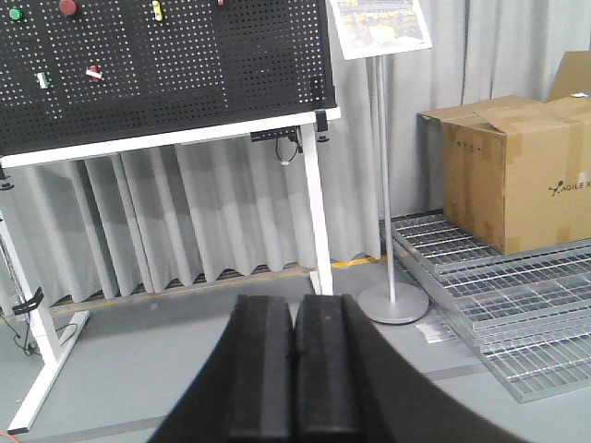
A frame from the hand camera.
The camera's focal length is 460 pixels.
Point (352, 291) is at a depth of 2001 millimeters.
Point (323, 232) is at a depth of 1679 millimeters.
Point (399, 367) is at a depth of 84 millimeters.
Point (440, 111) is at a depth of 2162 millimeters.
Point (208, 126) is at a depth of 1298 millimeters.
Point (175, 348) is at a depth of 1766 millimeters.
